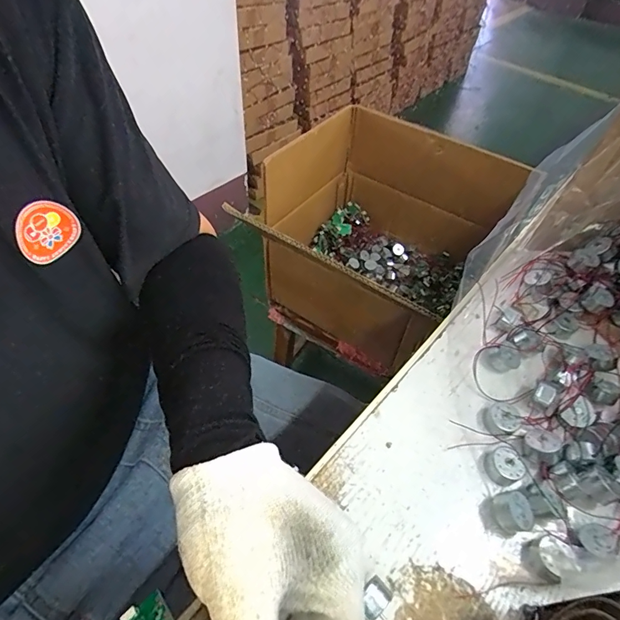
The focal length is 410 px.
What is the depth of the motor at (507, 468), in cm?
28.9
